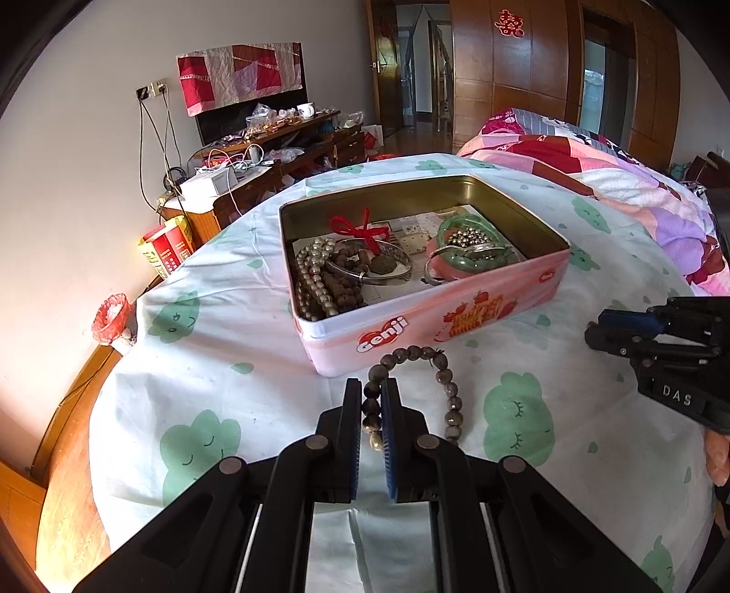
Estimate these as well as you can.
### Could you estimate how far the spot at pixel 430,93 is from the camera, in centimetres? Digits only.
361.4

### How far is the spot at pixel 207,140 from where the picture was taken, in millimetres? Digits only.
1041

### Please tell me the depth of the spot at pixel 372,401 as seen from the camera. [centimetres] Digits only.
12.3

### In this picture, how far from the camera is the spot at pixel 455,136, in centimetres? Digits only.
253.3

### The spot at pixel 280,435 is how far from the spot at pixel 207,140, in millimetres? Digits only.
1512

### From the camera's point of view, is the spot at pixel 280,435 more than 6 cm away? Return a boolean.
True

